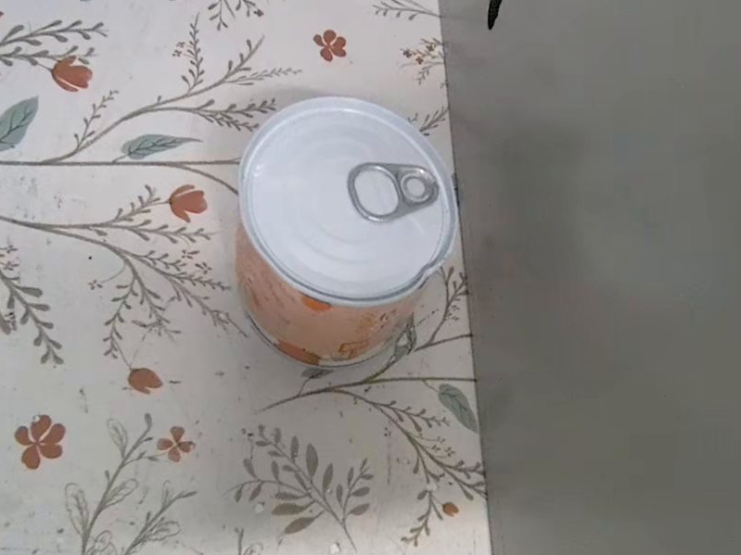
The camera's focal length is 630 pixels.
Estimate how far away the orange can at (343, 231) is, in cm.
21.4
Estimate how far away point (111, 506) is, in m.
0.221
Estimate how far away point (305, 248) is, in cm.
20.4
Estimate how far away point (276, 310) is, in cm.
22.4
